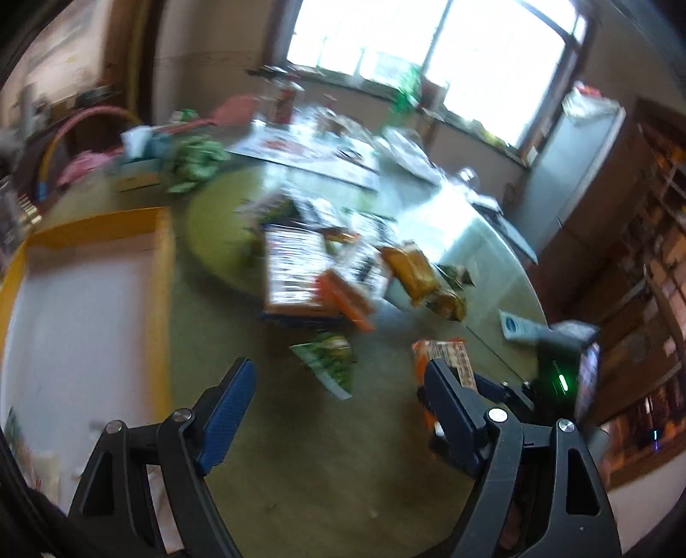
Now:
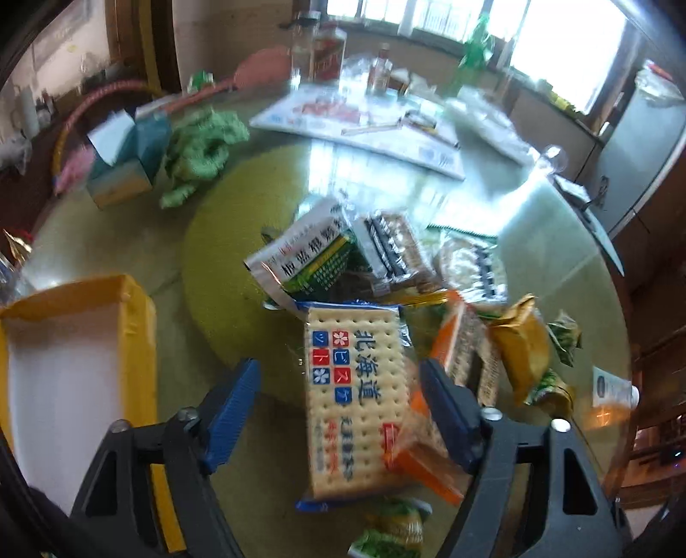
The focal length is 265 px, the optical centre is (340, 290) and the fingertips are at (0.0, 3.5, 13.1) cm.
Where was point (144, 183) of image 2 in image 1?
[154, 178]
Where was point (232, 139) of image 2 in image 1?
[219, 157]
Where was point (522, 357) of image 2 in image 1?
[408, 269]
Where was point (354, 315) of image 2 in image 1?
[293, 231]
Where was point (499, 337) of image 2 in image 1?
[390, 259]
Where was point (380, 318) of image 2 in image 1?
[308, 234]
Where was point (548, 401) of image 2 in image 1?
[442, 306]
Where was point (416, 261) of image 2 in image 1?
[335, 219]
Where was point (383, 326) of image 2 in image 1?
[310, 237]
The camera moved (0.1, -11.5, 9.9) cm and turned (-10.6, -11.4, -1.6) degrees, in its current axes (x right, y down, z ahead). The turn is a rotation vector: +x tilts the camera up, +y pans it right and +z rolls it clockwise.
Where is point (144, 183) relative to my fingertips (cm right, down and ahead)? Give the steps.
Same point in image 1: (154, 178)
Lens distortion: too large to triangulate
Estimated depth: about 20.8 cm
Right of the camera: about -20.9 cm
Down from the camera: about -11.4 cm
From the fingertips = (right, down, depth) - fingertips = (-20.9, -11.4, 20.8) - (0.0, 3.5, 13.1) = (-20.9, -14.9, 7.7) cm
Between the fingers? no
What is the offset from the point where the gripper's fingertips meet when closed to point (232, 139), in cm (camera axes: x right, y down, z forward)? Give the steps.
Same point in image 1: (219, 157)
Lens distortion: too large to triangulate
Estimated depth: about 24.6 cm
Right of the camera: about -12.2 cm
Down from the camera: about -17.0 cm
From the fingertips = (right, down, depth) - fingertips = (-12.2, -17.0, 24.6) - (0.0, 3.5, 13.1) = (-12.2, -20.5, 11.5) cm
Between the fingers? no
